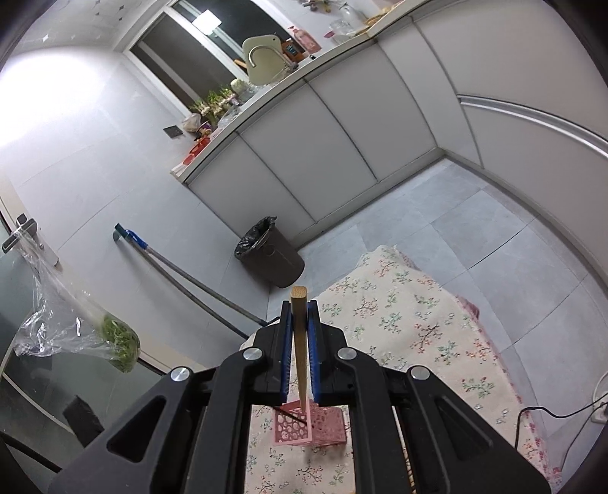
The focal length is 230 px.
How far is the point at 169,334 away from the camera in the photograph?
0.650 m

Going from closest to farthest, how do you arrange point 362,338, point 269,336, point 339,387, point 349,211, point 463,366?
point 339,387 < point 269,336 < point 463,366 < point 362,338 < point 349,211

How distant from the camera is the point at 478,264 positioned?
0.591m

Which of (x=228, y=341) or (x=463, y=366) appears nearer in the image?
(x=463, y=366)

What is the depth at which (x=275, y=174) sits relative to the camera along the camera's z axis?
3.661ft

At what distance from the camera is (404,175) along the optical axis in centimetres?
111.6

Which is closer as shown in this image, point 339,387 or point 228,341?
point 339,387

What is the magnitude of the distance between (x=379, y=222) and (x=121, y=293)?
110.2cm

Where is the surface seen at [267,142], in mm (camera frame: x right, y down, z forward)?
(-153, -516, 1019)

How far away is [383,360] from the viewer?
362 millimetres

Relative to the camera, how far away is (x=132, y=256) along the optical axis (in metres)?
0.665

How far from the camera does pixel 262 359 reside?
0.079 metres

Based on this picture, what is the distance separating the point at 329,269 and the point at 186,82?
5.766 ft

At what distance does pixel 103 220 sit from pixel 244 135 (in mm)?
727

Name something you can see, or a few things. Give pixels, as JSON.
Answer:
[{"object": "wooden chopstick", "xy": [300, 342]}]

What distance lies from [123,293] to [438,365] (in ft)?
2.710

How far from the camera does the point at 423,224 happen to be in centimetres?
87.7

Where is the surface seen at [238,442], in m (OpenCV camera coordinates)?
(-0.016, 0.050, 0.045)
